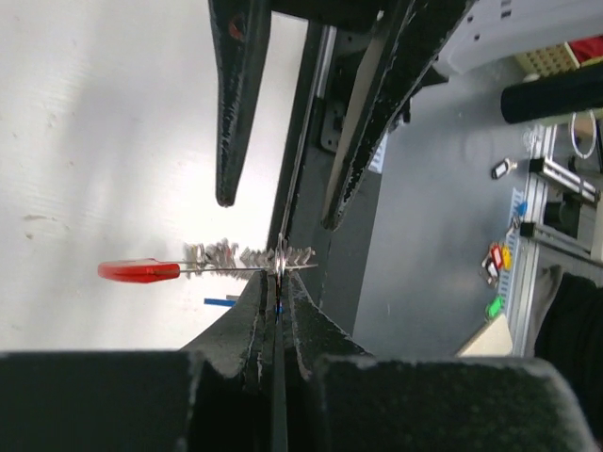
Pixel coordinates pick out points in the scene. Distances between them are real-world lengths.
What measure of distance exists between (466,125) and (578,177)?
36.3cm

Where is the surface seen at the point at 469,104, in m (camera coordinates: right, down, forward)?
(0.276, -0.199, 0.684)

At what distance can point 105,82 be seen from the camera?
0.372 meters

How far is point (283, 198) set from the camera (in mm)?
489

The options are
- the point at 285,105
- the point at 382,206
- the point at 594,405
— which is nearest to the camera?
the point at 285,105

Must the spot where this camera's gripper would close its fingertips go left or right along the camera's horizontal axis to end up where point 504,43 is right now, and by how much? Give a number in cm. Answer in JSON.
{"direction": "right", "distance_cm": 19.9}

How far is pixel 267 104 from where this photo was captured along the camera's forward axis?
0.469 metres

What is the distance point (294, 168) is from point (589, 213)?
30.47 inches

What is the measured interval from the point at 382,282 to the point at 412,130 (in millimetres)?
227

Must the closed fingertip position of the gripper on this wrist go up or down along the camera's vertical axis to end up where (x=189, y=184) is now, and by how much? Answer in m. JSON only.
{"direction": "up", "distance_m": 0.063}

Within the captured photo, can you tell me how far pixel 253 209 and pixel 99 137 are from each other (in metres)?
0.174

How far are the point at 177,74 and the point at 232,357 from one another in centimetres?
39.9

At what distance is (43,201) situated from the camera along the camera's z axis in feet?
1.135

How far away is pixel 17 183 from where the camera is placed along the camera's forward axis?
335 millimetres

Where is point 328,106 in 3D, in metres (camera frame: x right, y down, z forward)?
(0.033, -0.149, 0.514)

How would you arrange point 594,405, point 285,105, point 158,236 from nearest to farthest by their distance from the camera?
1. point 158,236
2. point 285,105
3. point 594,405

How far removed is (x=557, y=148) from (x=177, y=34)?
75.6 cm

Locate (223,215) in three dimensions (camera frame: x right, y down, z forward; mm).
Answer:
(-85, -12, 442)

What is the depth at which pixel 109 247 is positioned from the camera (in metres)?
0.377

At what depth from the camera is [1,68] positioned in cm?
32.7

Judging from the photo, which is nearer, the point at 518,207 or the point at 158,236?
the point at 158,236

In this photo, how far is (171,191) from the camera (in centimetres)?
40.9

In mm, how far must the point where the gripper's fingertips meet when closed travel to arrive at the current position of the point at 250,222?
316

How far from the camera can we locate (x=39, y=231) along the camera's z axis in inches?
13.56

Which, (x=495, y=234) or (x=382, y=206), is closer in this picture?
(x=382, y=206)

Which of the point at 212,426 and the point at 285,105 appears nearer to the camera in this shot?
the point at 212,426

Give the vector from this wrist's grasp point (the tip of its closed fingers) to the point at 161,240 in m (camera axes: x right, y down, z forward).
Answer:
(-0.133, -0.005, 0.256)
